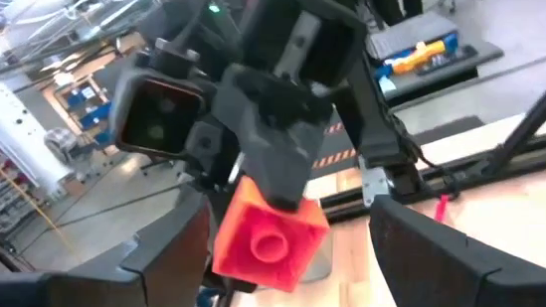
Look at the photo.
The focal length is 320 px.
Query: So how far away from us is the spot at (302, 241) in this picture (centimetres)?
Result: Looking through the camera, the spot at (302, 241) is about 10.8 centimetres away.
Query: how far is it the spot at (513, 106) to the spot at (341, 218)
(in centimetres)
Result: A string stretched from the spot at (513, 106) to the spot at (341, 218) would measure 203.0 centimetres.
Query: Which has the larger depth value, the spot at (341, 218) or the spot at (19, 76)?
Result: From the camera's viewpoint, the farther of the spot at (341, 218) and the spot at (19, 76) is the spot at (19, 76).
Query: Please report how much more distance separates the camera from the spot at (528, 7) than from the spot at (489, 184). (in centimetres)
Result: The front-to-back separation from the spot at (489, 184) back to the spot at (528, 7) is 260.8 centimetres.
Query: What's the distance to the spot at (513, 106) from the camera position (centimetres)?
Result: In camera coordinates, the spot at (513, 106) has a depth of 208.1 centimetres.
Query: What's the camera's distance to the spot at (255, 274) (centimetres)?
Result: The depth at the spot at (255, 274) is 11.1 centimetres.
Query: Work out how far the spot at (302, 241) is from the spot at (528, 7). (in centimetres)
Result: The distance of the spot at (302, 241) from the spot at (528, 7) is about 419.0 centimetres.
